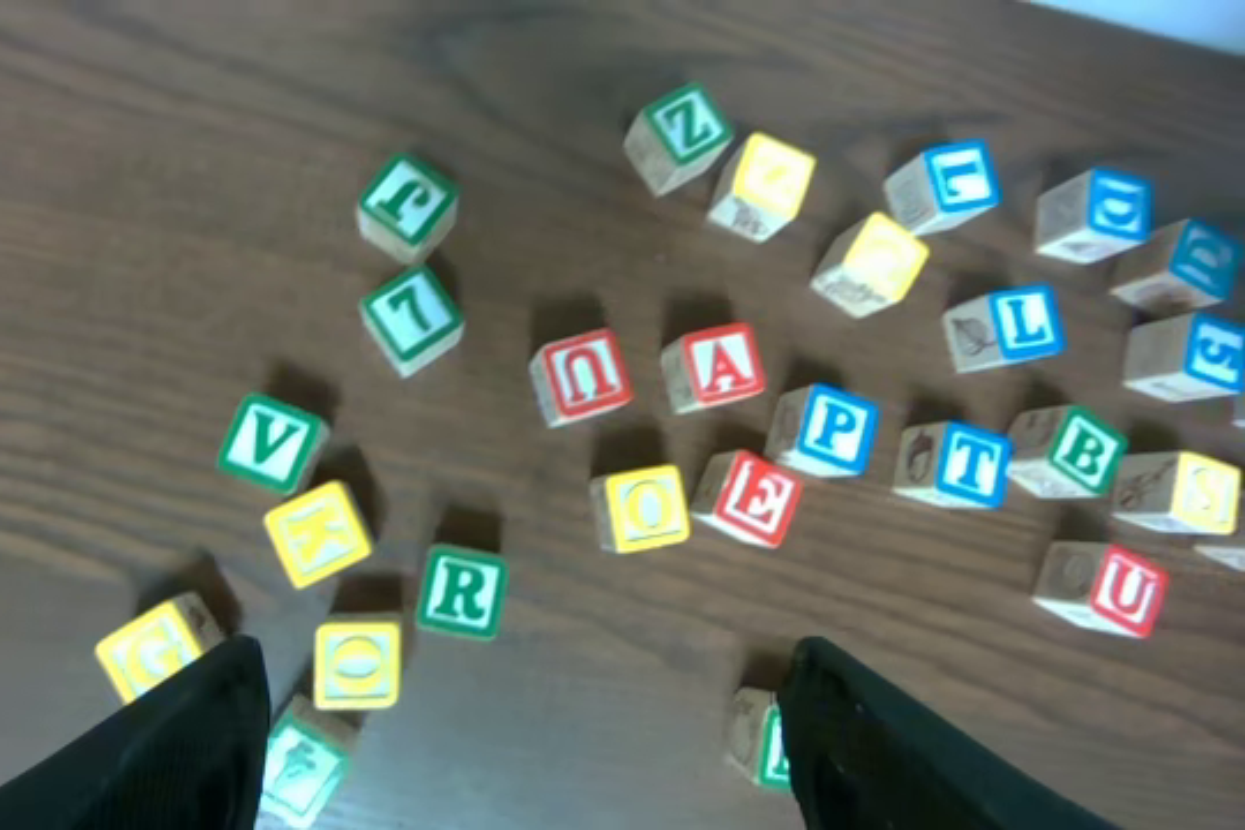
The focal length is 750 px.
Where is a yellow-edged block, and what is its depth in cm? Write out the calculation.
Position in the image: (358, 642)
Edge pixels: (357, 616), (357, 708)
Size in the image = 708 - 616 = 92 px
Actual size: about 3.3 cm
Depth = focal length * actual size / size in the image = 750 * 3.3 / 92 = 26.9 cm
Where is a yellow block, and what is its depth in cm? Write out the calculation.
Position in the image: (317, 529)
Edge pixels: (277, 553), (358, 515)
Size in the image = sqrt((358 - 277)^2 + (553 - 515)^2) = 89 px
Actual size: about 3.2 cm
Depth = focal length * actual size / size in the image = 750 * 3.2 / 89 = 27.0 cm
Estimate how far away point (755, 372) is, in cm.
30.3
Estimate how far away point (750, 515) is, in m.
0.29
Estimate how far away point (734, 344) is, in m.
0.30
